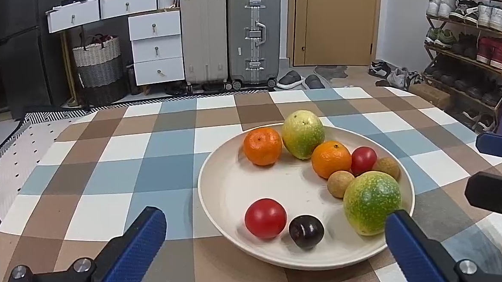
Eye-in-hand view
With the plate at (228, 184) as the reference, is the shoe rack at (478, 103) down or up on screen?
Answer: up
The shoe rack at (478, 103) is the destination. Which way should the plate at (228, 184) be pushed: left or right?
Answer: right
Hey, can you tell me if the red fruit at (264, 217) is narrower than 4.6 centimetres?
Answer: yes
To get to the red fruit at (264, 217), must the shoe rack at (478, 103) move right or left in the picture?
Answer: left
